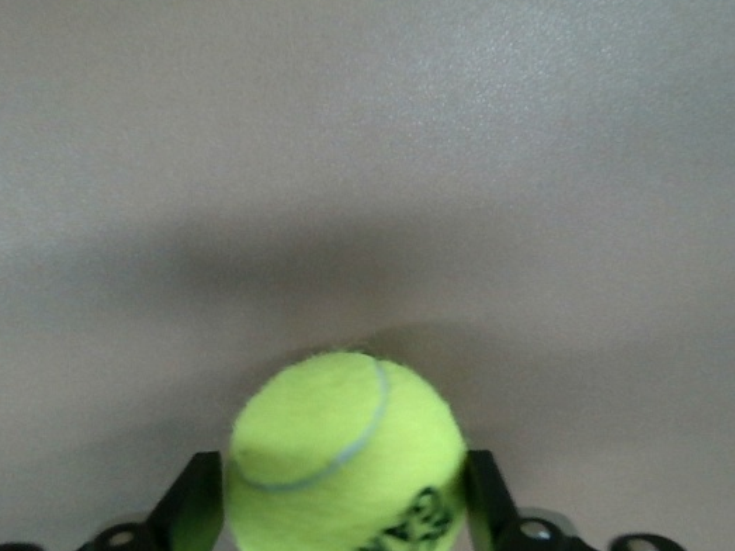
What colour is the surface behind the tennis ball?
The surface is grey.
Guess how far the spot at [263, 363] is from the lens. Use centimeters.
18.0
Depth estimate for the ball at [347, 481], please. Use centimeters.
12.0
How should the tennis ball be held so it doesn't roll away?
With a gentle, steady squeeze.
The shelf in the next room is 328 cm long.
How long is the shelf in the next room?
The shelf in the next room is 328 cm long.
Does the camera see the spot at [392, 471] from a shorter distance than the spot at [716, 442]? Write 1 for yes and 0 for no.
1
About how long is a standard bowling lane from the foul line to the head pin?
A standard bowling lane is about 18 metres long from the foul line to the head pin.
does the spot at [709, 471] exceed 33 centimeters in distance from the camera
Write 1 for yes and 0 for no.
0
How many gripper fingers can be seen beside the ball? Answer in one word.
Two
